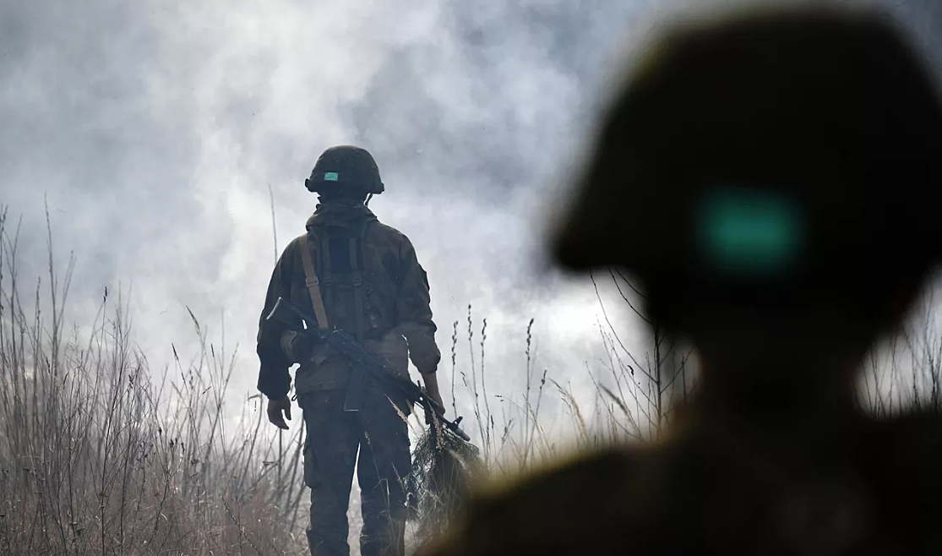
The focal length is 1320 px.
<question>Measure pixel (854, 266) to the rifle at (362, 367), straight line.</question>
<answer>2.91 m</answer>
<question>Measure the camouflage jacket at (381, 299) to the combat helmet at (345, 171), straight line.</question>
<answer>0.50 m</answer>
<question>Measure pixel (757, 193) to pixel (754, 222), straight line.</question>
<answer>0.05 m</answer>
